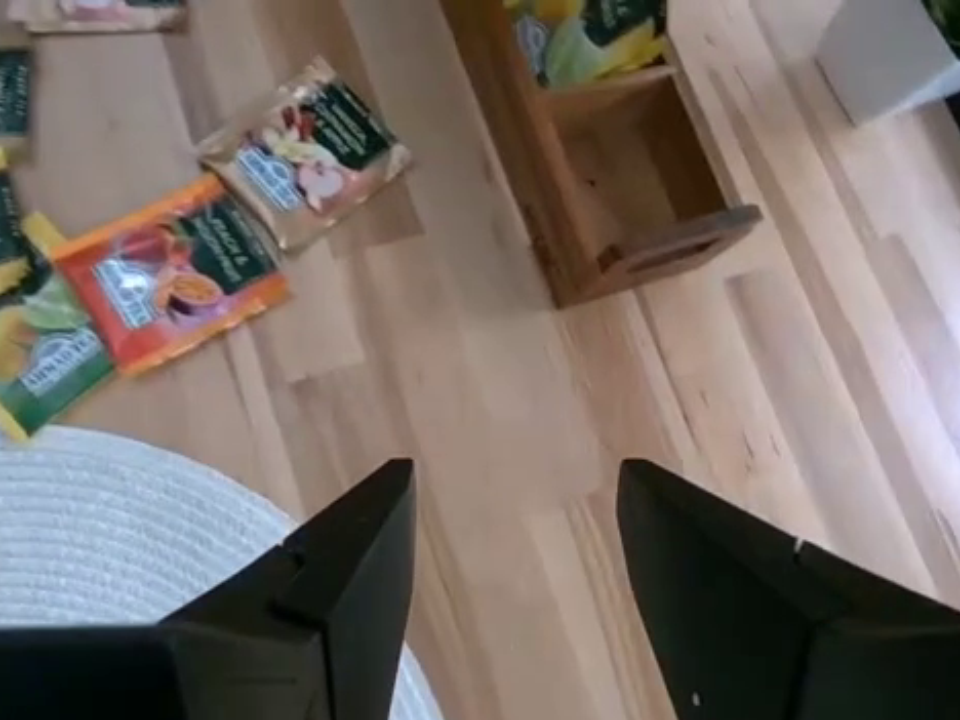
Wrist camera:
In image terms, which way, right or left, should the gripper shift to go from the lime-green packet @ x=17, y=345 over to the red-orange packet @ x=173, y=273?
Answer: right
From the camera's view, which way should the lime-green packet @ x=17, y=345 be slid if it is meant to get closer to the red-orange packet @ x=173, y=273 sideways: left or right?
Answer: right
